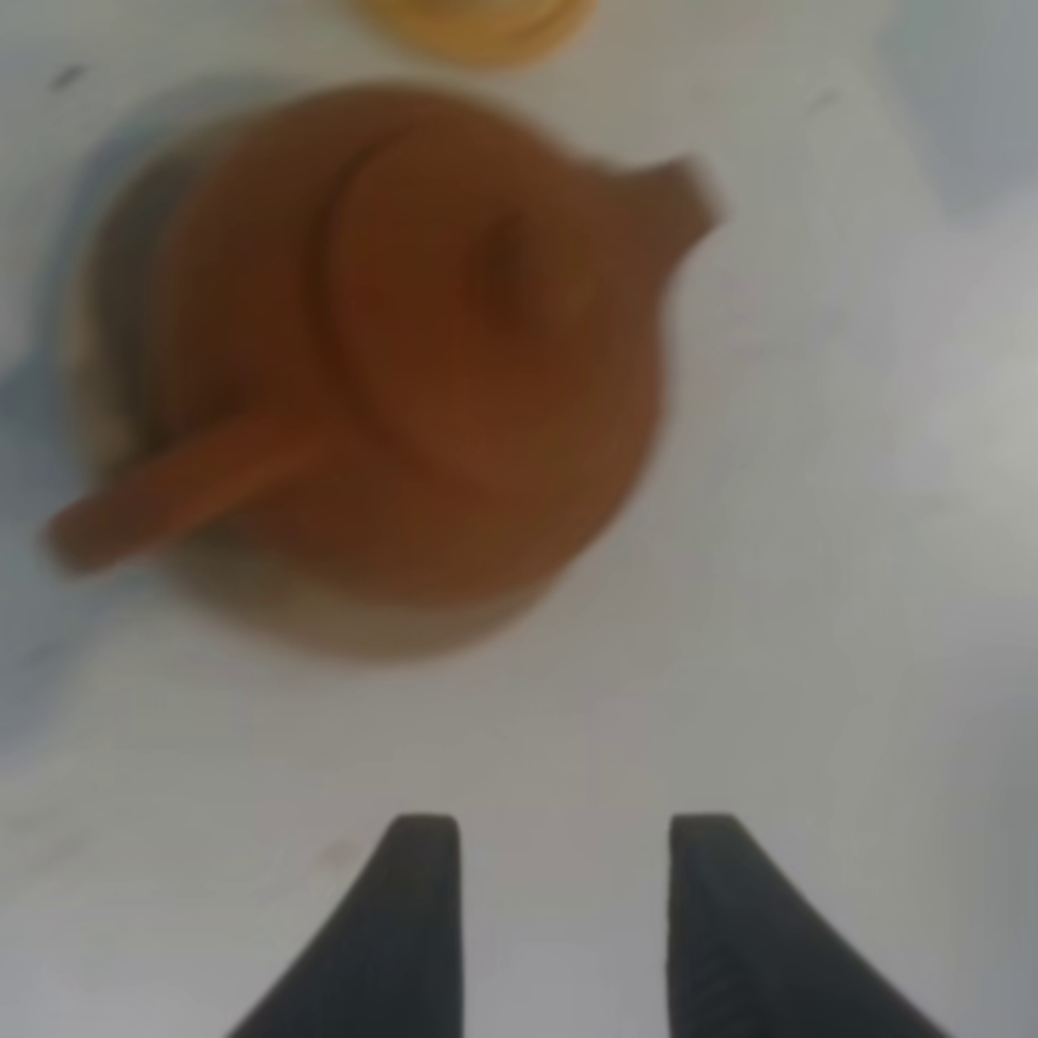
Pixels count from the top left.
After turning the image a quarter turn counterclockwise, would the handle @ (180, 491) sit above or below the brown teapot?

Below.

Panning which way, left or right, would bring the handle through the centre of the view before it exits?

Left.

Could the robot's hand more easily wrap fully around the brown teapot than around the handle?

No.

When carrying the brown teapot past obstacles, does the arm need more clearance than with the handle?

Yes.

